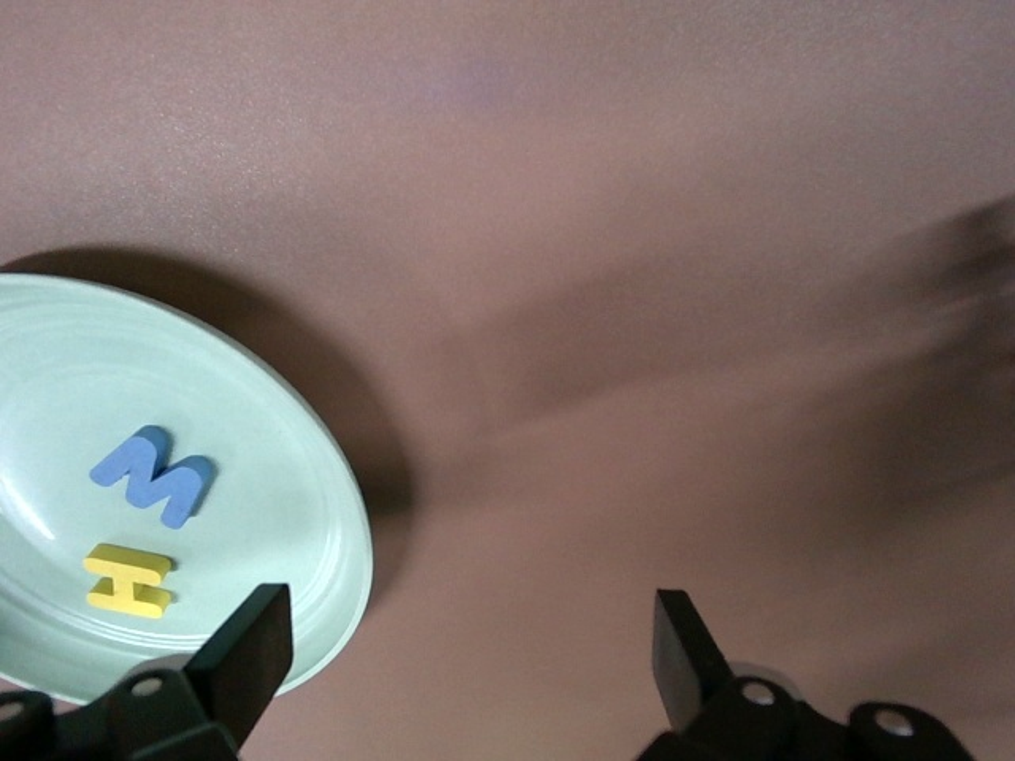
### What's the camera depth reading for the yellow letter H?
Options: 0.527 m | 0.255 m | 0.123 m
0.255 m

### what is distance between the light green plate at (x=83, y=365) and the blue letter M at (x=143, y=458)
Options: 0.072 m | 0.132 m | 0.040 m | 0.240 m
0.040 m

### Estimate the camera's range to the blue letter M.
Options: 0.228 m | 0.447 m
0.228 m

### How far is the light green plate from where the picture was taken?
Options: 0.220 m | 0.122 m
0.220 m

